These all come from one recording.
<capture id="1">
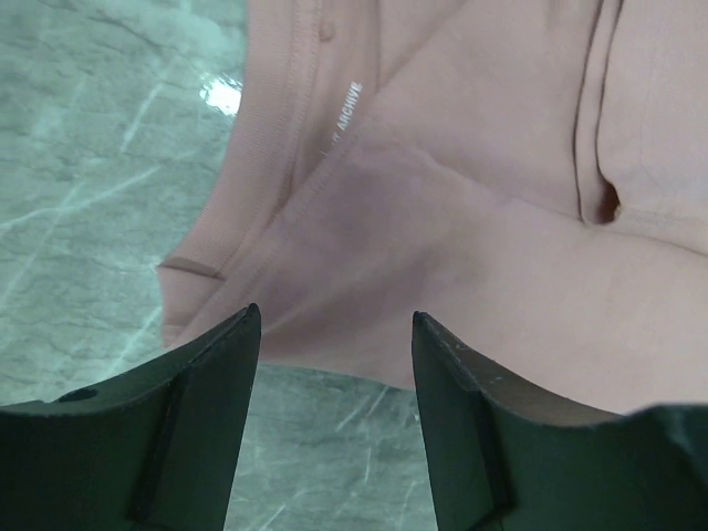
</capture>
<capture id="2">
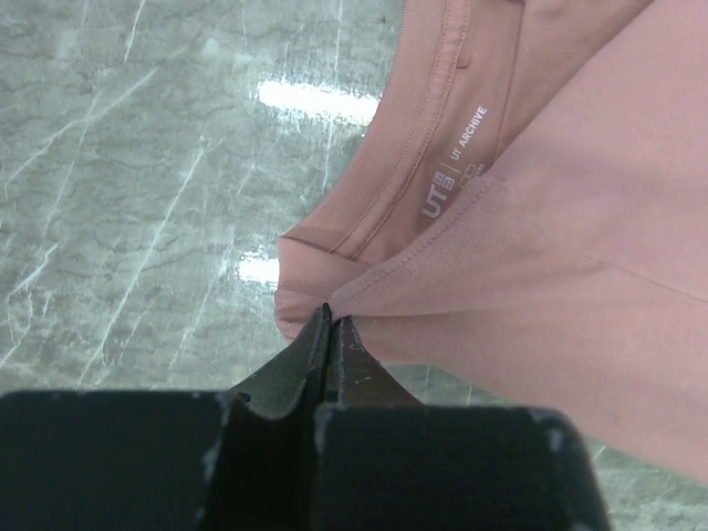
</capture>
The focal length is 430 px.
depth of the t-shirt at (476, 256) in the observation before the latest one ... 18.1 cm
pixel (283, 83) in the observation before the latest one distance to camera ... 16.7 cm
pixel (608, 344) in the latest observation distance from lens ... 19.5 cm
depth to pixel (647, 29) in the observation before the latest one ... 16.5 cm
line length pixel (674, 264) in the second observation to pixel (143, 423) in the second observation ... 21.7 cm
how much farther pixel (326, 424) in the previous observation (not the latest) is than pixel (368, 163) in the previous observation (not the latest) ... 3.9 cm
